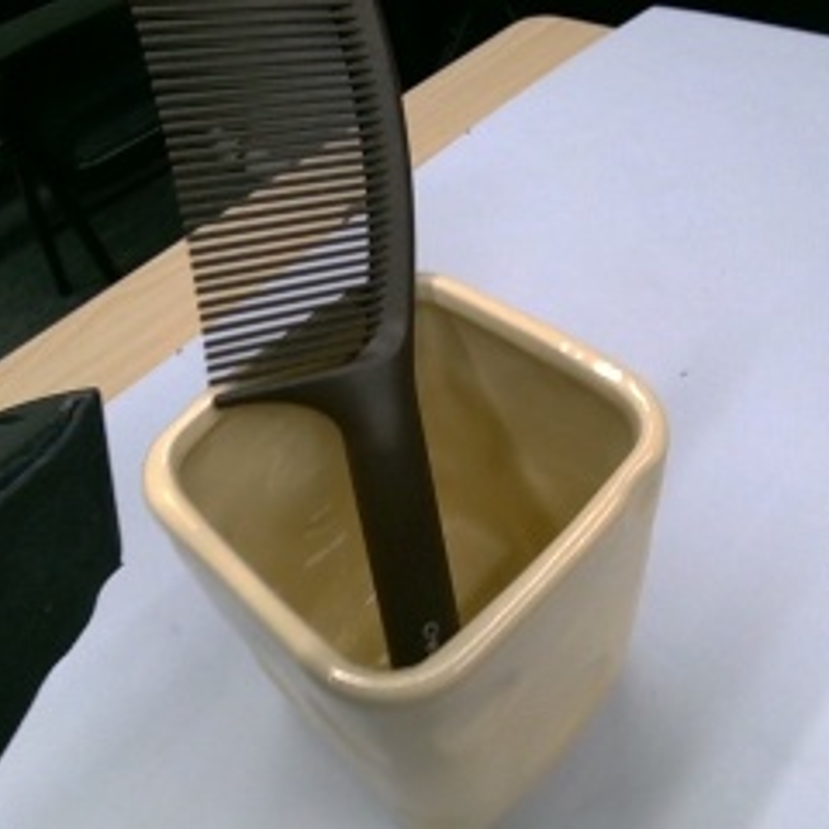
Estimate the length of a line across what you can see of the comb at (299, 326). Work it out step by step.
Physical span ≈ 4.3 cm
Endpoints: (206, 346), (412, 304)
Span in pixels = sqrt((412 - 206)^2 + (346 - 304)^2) = 210 px
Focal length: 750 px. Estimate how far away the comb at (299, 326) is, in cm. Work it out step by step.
Depth = focal length * physical span / span in pixels = 750 * 4.3 / 210 = 15.4 cm
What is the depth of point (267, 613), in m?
0.12
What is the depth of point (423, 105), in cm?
49.1
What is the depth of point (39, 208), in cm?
129.0
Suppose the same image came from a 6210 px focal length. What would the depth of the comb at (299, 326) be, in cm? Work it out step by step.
Depth = focal length * physical span / span in pixels = 6210 * 4.3 / 210 = 127.2 cm
